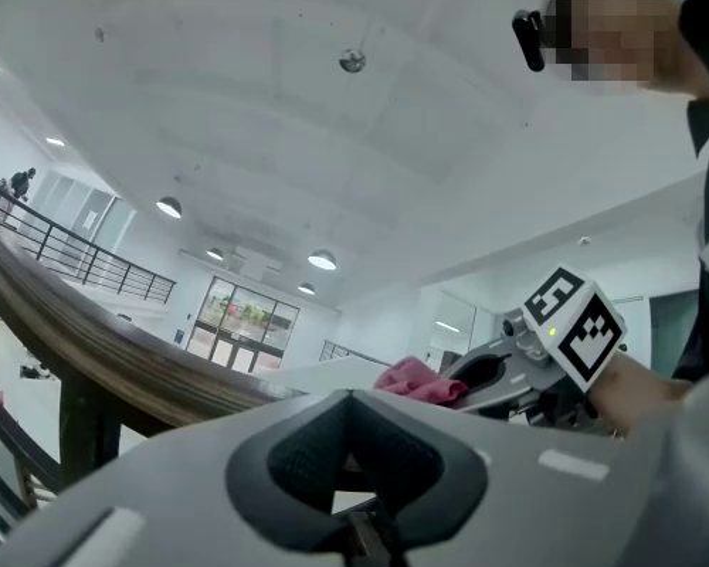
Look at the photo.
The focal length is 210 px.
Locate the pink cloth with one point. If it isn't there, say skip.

(x=419, y=382)

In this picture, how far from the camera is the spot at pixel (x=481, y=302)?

3.14 m

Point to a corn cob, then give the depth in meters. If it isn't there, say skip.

skip

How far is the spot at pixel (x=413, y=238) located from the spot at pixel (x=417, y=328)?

1.26 m

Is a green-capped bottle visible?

No

